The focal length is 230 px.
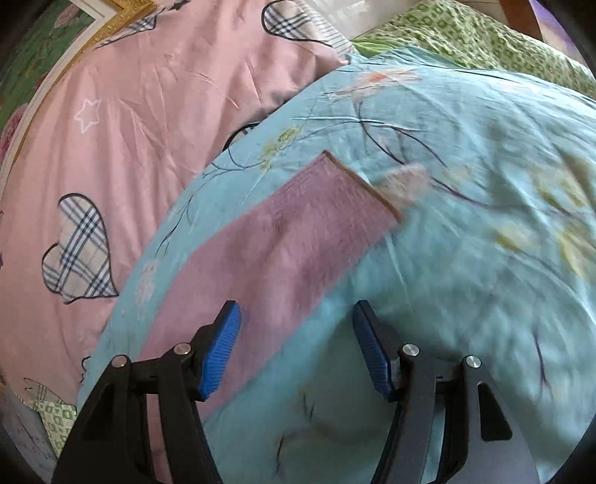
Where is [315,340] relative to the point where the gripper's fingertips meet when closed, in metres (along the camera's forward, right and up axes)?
(-0.016, 0.009, -0.014)

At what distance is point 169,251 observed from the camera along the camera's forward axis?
0.823 ft

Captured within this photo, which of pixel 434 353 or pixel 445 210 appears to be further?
pixel 445 210

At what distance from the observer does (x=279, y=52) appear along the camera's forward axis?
0.263 meters

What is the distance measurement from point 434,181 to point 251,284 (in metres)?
0.132

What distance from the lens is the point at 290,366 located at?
11.2cm

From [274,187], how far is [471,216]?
15.3 cm

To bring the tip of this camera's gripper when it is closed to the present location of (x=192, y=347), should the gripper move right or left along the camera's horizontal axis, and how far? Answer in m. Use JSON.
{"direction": "left", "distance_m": 0.040}

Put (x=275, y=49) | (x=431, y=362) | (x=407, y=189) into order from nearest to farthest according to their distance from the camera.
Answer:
(x=431, y=362), (x=407, y=189), (x=275, y=49)

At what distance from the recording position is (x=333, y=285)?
0.399 feet

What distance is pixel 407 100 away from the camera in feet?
0.513

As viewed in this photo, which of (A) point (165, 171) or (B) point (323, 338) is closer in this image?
(B) point (323, 338)

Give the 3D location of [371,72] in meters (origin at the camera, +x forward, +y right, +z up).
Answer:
(0.219, 0.098, 0.221)

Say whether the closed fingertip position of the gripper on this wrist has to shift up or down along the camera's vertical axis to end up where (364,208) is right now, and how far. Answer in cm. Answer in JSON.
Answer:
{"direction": "up", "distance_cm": 5.8}

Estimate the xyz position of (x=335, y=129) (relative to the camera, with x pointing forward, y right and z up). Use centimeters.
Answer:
(18.9, 3.6, 10.6)

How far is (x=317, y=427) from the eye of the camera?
0.088 meters

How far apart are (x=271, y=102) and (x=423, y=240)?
0.975 feet

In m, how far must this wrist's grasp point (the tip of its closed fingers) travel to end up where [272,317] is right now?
0.016

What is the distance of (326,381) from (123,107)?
0.422 meters

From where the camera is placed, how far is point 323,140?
19.1cm

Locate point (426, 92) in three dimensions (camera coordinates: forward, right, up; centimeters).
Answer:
(14.8, 11.9, 13.8)

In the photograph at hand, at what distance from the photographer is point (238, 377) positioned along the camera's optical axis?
0.125 meters

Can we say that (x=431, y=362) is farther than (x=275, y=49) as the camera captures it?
No

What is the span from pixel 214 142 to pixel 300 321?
29.0 cm

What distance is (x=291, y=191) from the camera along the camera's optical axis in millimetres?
172

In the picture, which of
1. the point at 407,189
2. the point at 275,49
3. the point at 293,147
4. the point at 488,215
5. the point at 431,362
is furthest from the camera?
the point at 275,49

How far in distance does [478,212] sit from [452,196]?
1.8cm
